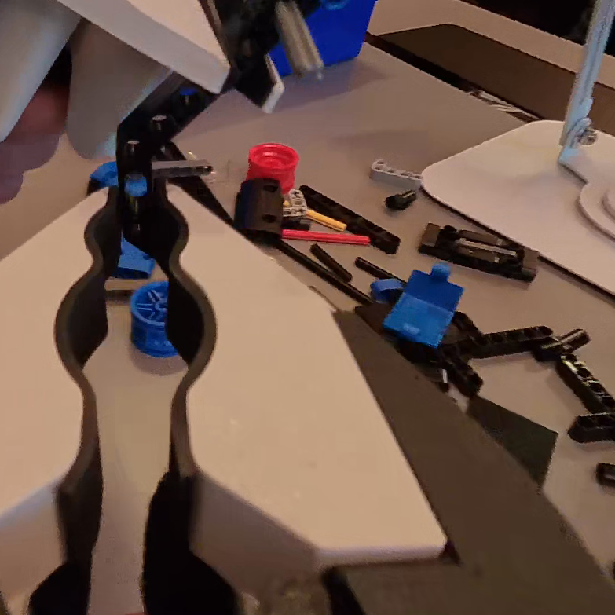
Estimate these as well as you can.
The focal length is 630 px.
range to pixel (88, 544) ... 198 mm
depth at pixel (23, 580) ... 68 mm
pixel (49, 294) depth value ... 90 mm
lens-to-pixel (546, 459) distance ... 281 mm
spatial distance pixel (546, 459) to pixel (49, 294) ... 233 mm
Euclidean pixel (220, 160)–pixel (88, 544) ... 283 mm
